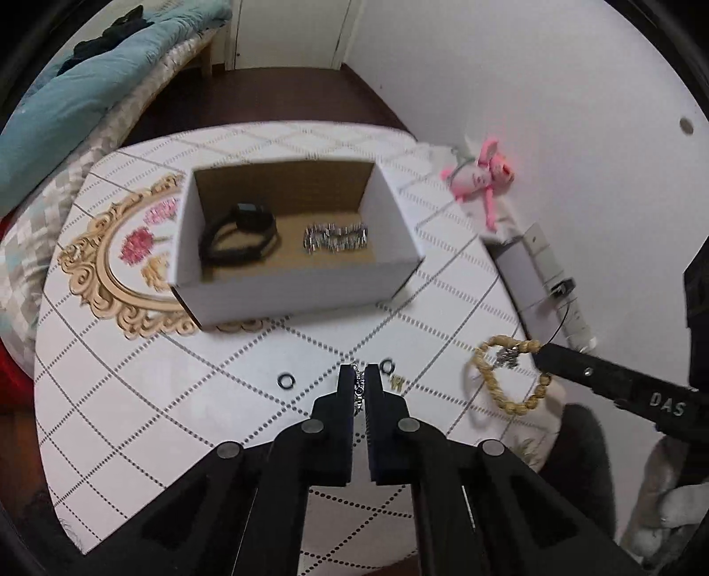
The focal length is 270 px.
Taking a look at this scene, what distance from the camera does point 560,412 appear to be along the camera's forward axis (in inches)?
10.72

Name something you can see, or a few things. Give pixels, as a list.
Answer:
- white door [290, 33]
- teal blanket [84, 95]

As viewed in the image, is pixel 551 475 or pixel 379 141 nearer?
pixel 551 475

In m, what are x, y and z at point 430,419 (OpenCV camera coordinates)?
(0.067, 0.107, 0.222)

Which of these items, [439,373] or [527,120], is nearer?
[439,373]

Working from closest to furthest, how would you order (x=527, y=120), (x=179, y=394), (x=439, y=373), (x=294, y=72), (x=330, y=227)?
(x=179, y=394)
(x=439, y=373)
(x=330, y=227)
(x=527, y=120)
(x=294, y=72)

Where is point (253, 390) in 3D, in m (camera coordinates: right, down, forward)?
(-0.081, 0.071, 0.197)

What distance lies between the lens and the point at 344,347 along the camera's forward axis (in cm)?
23.3

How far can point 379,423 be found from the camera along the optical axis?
8.3 centimetres

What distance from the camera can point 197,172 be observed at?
0.630 ft

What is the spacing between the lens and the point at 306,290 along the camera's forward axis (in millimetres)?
199

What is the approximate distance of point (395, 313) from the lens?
0.261 meters

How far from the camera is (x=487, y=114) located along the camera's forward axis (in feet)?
2.371

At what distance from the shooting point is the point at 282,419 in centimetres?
19.3

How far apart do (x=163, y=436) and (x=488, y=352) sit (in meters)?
0.323

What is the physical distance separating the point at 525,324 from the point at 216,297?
0.936 m

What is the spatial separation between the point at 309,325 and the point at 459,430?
171 millimetres

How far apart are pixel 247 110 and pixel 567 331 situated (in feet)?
5.696
